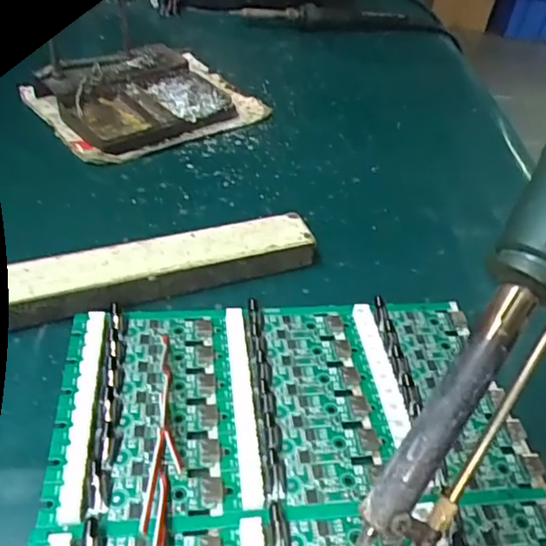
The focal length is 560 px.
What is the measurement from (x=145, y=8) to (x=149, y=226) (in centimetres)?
32.9

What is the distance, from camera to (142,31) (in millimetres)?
526

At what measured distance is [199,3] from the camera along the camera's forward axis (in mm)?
572

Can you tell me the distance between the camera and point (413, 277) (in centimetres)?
31.1

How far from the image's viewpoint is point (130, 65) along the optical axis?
42.1cm

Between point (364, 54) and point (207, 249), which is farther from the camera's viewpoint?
point (364, 54)

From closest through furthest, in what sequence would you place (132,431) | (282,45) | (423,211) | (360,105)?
(132,431), (423,211), (360,105), (282,45)

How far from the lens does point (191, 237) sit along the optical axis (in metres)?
0.293

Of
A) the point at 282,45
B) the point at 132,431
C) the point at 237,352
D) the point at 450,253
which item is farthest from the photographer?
the point at 282,45

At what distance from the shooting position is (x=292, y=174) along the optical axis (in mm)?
375

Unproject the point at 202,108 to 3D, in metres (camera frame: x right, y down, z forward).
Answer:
(-0.050, -0.117, 0.400)

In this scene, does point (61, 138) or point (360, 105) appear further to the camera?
point (360, 105)

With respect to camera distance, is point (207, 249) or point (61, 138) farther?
point (61, 138)

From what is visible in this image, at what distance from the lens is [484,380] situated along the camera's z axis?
0.165 meters

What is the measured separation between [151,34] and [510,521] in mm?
494

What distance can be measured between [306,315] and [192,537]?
4.65 inches

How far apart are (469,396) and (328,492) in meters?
0.074

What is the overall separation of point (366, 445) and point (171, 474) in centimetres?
7.7

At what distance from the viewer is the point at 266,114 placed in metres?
0.426

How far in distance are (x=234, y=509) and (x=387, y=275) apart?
0.516ft

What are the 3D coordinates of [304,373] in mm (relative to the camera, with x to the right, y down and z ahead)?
(14, 45, 251)

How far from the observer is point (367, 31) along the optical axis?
1.847 ft

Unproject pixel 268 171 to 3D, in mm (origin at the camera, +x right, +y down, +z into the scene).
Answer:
(-3, -68, 376)
